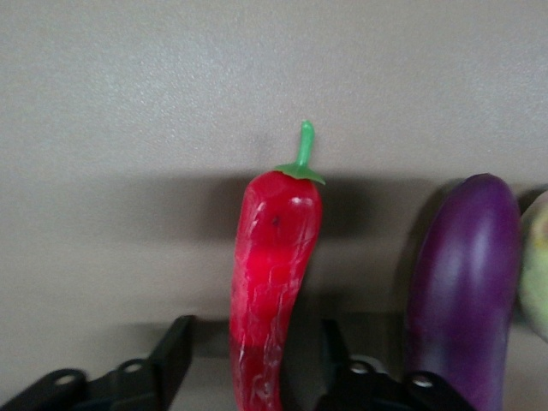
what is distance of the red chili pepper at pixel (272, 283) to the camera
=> 12.5 cm
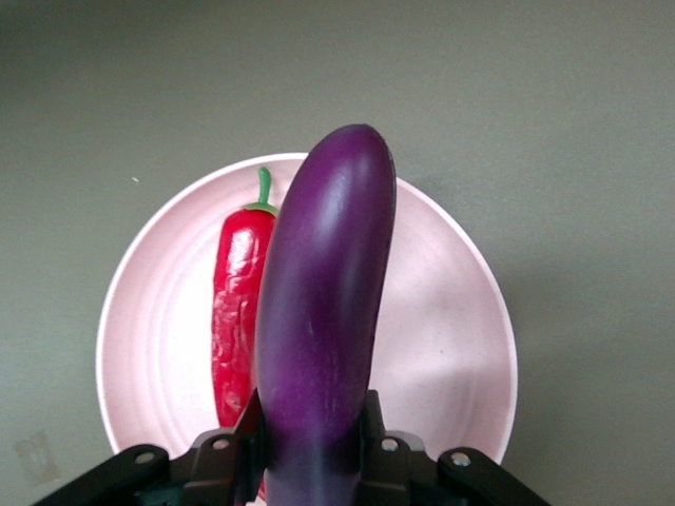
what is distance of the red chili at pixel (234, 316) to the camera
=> 19.0 cm
